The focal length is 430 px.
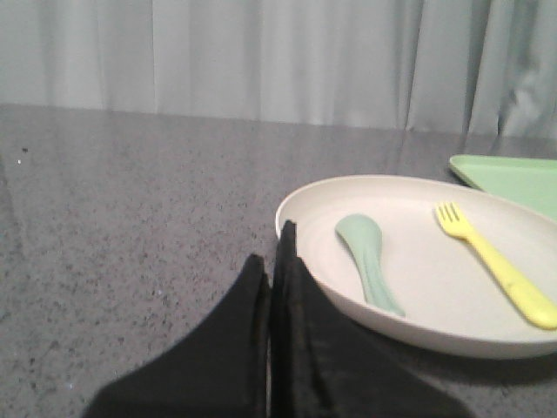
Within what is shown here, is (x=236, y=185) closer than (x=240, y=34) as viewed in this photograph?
Yes

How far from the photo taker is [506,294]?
0.293 metres

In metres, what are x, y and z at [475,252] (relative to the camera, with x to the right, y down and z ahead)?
(0.157, 0.051, 0.343)

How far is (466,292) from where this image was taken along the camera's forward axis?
29.2 cm

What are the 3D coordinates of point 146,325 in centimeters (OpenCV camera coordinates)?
(-7.5, 7.7, 24.3)

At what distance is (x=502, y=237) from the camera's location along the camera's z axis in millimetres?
362

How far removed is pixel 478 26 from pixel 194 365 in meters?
0.776

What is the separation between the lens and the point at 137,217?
0.371 metres

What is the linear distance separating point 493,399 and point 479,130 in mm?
647

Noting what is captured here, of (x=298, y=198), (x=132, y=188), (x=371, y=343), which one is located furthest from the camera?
(x=132, y=188)

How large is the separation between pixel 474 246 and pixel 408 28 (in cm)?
48.0

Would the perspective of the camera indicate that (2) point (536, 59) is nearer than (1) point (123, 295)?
No

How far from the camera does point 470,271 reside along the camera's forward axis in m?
0.317

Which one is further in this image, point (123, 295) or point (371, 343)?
point (123, 295)

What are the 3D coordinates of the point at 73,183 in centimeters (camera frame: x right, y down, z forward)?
(-20.7, -0.6, 43.3)

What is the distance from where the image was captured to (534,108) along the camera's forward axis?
74.9cm

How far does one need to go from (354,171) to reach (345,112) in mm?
256

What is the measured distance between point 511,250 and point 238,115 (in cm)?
52.0

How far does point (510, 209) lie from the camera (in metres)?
0.374

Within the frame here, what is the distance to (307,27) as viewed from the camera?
0.703 metres

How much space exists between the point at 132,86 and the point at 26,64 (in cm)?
17.6

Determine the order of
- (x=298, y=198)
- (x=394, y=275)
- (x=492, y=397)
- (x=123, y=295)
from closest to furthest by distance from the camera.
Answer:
(x=492, y=397) → (x=123, y=295) → (x=394, y=275) → (x=298, y=198)

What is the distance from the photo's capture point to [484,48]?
28.07 inches
